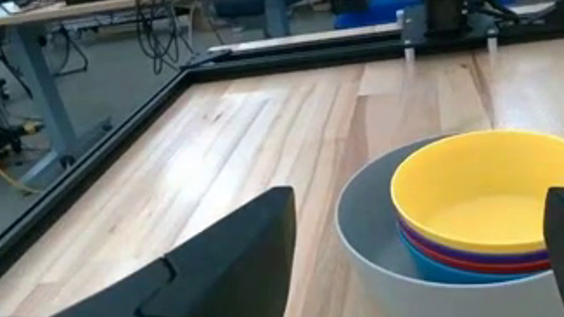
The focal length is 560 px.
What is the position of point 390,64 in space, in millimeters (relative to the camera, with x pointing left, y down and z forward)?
(-139, -120, 701)

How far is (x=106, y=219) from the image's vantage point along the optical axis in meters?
0.505

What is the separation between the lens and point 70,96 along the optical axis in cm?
372.9

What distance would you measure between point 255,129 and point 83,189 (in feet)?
0.569

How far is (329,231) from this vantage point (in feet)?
1.350

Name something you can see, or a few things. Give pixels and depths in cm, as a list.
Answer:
- grey bowl [440,297]: 25.7 cm

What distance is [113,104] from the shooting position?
3.424 metres

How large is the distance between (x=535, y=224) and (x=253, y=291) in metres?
0.261

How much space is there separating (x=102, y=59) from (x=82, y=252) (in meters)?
4.157

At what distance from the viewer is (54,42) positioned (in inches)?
179.94

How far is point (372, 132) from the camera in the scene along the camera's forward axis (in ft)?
1.770

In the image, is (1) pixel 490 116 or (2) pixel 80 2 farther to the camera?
(2) pixel 80 2

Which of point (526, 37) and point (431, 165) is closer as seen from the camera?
point (431, 165)

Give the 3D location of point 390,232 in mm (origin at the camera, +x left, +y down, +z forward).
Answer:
(-70, 47, 355)

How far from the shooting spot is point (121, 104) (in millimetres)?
3397

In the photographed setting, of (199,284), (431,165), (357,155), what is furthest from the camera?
(357,155)

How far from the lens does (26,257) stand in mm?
480

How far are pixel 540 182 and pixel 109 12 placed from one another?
86.29 inches
